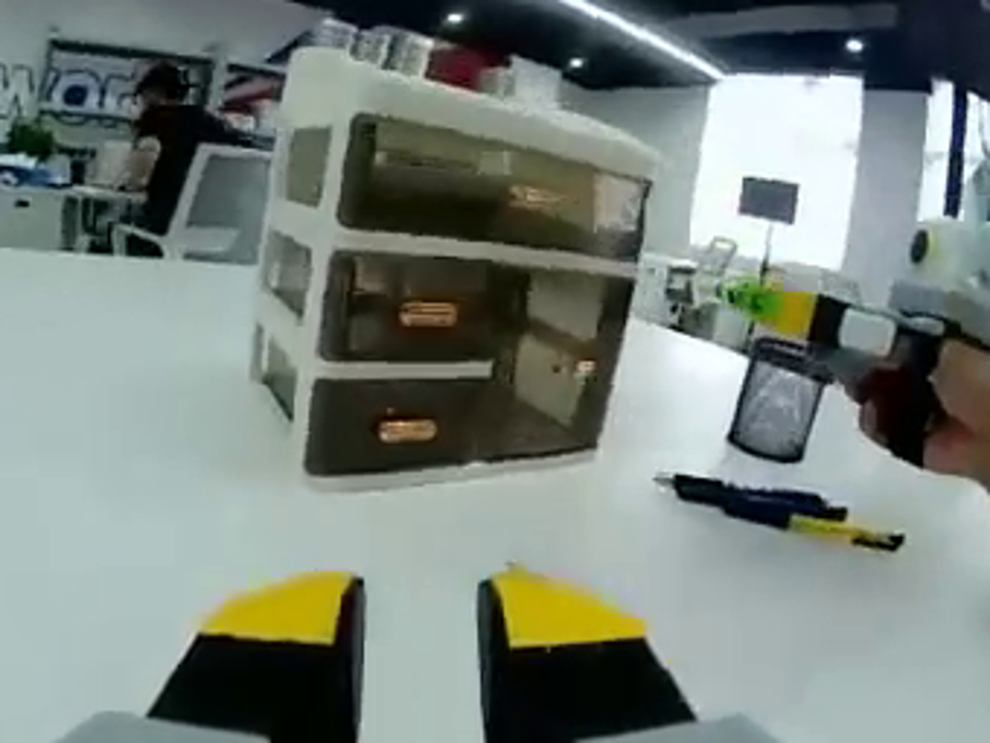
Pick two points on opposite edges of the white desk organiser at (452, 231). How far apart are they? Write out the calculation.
Real size ≈ 22.9 cm
Edge pixels: (406, 482), (475, 95)
Size in pixels = √((475 − 406)² + (482 − 95)²) = 393 px
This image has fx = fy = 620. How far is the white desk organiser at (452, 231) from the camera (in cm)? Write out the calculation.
Depth = focal length × real size / size in pixels = 620 × 22.9 / 393 = 36.1 cm
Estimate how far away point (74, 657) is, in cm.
16.6
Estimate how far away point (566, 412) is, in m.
0.412
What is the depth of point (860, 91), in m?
3.945
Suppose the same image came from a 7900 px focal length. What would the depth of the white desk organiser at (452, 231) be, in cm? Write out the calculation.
Depth = focal length × real size / size in pixels = 7900 × 22.9 / 393 = 460.3 cm
